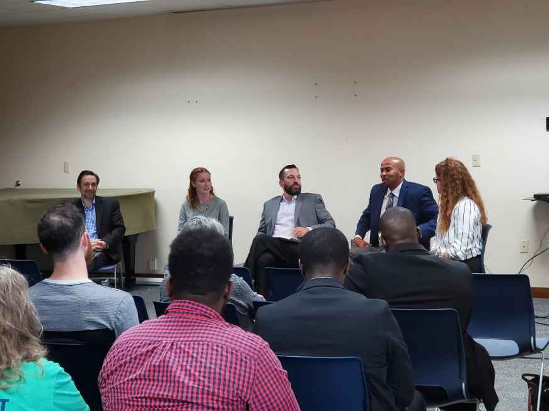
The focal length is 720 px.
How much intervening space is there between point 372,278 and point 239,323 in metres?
0.67

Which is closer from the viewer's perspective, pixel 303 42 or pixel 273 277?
pixel 273 277

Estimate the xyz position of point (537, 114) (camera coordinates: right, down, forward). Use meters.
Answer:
(2.56, -0.89, 6.94)

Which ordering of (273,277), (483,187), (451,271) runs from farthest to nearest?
(483,187) → (273,277) → (451,271)

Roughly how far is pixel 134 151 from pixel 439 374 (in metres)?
6.26

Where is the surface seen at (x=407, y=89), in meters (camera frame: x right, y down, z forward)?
(1.38, -1.20, 7.40)

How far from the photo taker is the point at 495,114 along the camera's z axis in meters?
7.10

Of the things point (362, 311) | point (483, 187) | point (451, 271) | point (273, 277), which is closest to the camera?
point (362, 311)

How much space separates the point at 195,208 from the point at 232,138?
133 cm

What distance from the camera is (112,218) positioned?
274 inches

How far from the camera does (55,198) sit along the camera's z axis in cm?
713

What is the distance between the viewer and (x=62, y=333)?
8.55 feet

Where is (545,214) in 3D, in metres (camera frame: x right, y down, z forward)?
(2.66, 0.09, 6.98)

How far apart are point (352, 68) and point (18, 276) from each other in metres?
6.09

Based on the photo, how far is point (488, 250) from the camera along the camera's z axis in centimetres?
725

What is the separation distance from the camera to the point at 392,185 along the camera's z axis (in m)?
5.95

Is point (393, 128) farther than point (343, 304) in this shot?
Yes

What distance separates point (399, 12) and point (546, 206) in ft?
8.05

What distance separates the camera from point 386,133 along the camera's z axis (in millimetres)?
7513

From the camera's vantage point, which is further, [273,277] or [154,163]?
[154,163]

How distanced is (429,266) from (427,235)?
8.62 feet

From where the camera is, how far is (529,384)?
10.5 feet

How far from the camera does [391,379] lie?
2305mm
